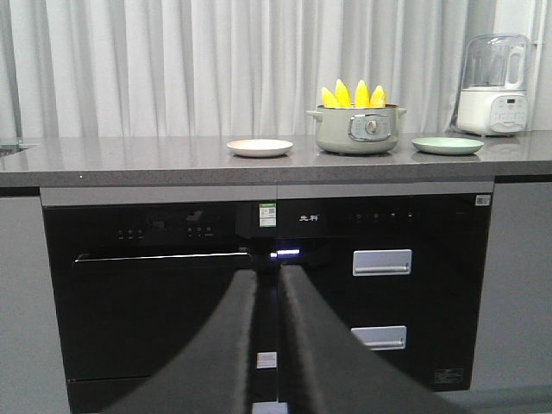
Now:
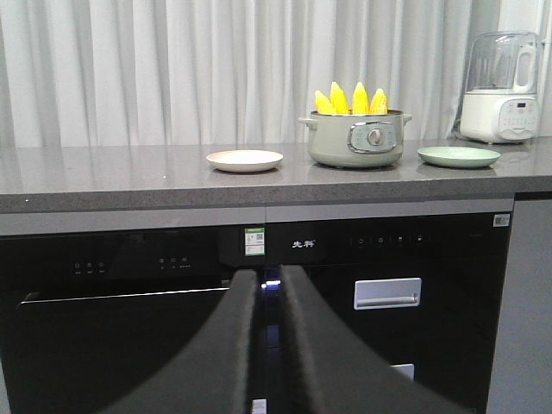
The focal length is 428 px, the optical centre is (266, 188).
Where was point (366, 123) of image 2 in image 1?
[365, 115]
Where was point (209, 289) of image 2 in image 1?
[229, 253]
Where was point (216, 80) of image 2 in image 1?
[235, 78]
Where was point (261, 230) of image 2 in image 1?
[273, 205]
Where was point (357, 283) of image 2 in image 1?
[355, 253]
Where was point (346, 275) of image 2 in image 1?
[346, 246]
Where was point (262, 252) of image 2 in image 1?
[274, 224]
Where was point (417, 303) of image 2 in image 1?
[408, 271]
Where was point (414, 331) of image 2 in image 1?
[405, 296]
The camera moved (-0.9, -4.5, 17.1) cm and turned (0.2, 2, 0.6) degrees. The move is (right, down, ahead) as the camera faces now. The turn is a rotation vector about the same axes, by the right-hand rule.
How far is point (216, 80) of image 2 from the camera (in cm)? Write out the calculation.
Same point in image 1: (235, 78)
Lens distortion: small
Without the rotation = (235, 78) rotated by (-0.2, -2, -0.6) degrees = (219, 80)
Parallax in x = 219 - 216 = 3 px, too small to triangulate
Estimated depth ≈ 146.8 cm
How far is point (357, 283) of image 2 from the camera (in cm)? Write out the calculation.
Same point in image 1: (355, 253)
Lens distortion: small
Without the rotation = (355, 253) rotated by (-0.2, -2, -0.6) degrees = (340, 253)
Parallax in y = 253 - 283 = -30 px
Pixels from centre = 253 - 188 = 65 px
Depth = (focal length × move down - pixels from centre × move ahead) / parallax = (428 × (-4.5) - 65 × 17.1) / (-30) = (-1926 - 1111.5) / (-30) = -3037.5 / (-30) = 101.2 cm
